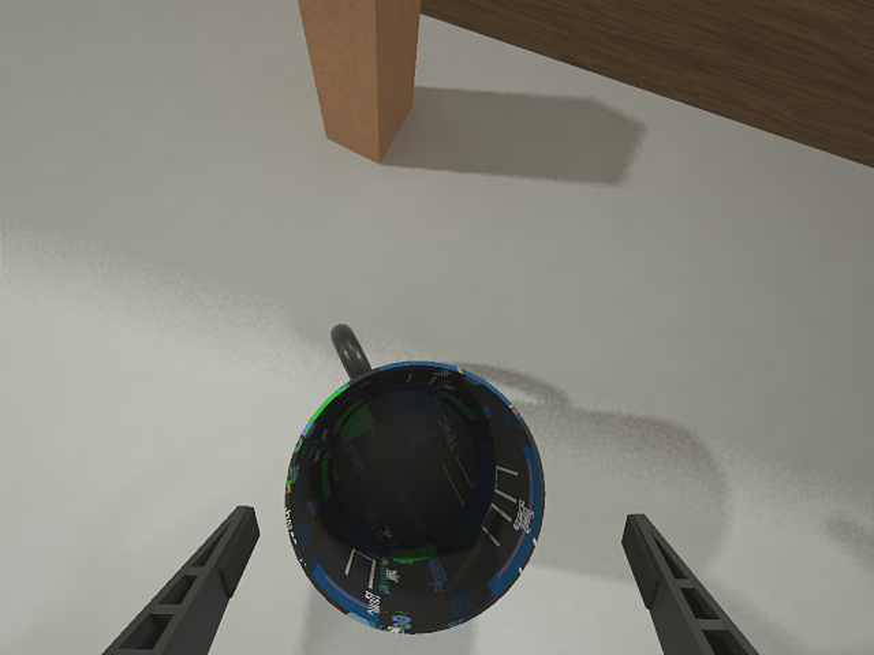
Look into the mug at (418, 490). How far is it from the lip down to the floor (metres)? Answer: 0.114
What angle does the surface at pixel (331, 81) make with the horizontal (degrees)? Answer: 90
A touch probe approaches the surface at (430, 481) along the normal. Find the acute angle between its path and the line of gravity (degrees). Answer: 0
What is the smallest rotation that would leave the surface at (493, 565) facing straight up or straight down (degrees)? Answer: 89
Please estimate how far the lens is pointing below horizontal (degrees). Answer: 77
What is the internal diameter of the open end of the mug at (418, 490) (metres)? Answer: 0.087
